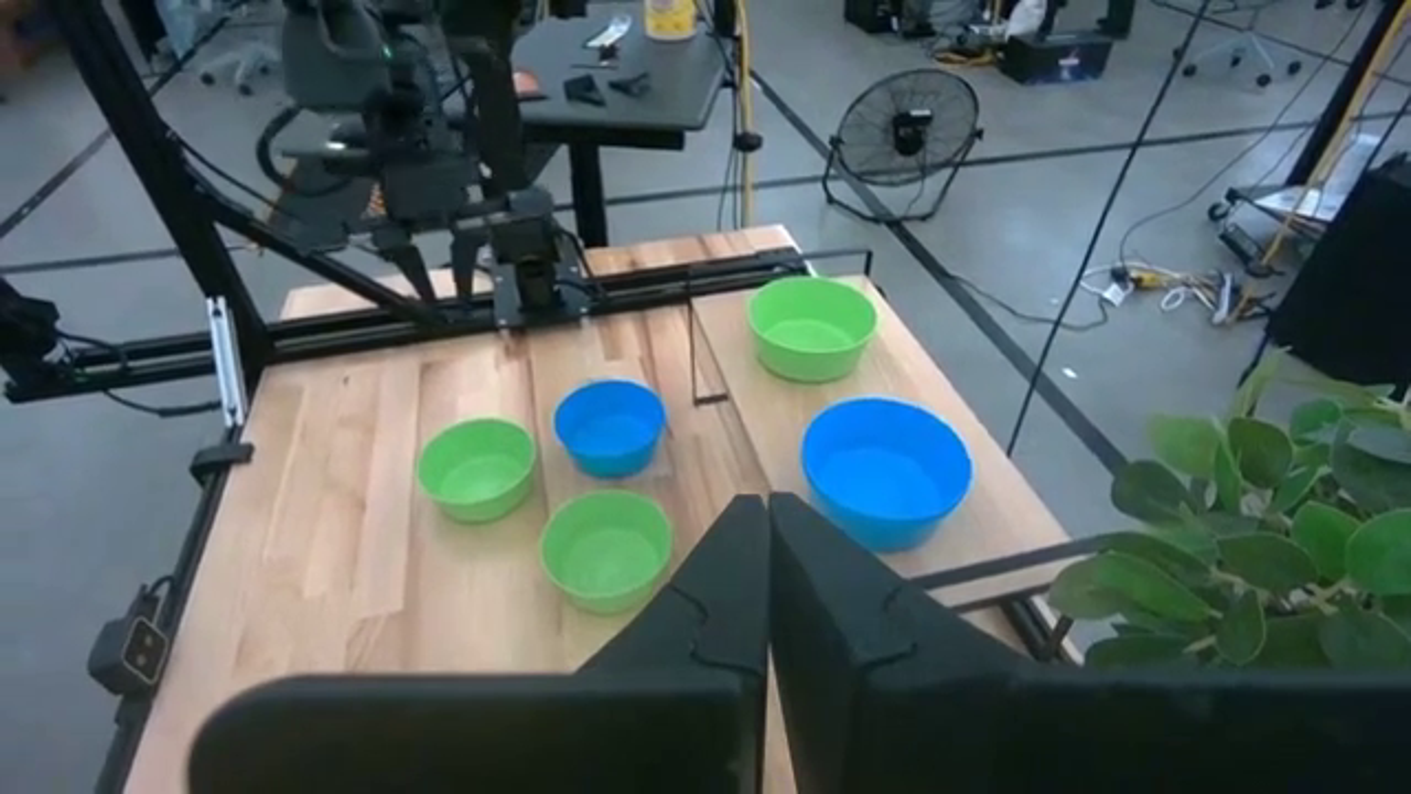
Suppose a cable pulls the fan and the plant toward the lens at the same speed. Does the plant arrive first? yes
If you cropped rows off the bottom of the photo one at a time, which of the fan or the plant would disappear first? the plant
If a horizontal line swept up the image from its bottom edge, which would it touch first, the plant or the fan? the plant
If you swept your gaze across the photo from one side edge to the other, which edge, right or left, should you start from to reach the plant as early as possible? right
